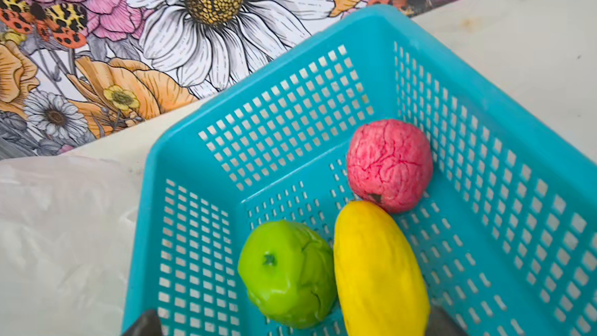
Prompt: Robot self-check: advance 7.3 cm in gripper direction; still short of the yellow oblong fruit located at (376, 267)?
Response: Yes

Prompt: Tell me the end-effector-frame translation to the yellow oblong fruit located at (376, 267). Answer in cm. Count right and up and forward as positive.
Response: (5.0, -8.2, 9.4)

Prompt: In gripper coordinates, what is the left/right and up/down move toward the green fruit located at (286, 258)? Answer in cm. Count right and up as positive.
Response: (-0.6, -9.2)

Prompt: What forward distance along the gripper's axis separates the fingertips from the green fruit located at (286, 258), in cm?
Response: 11.0

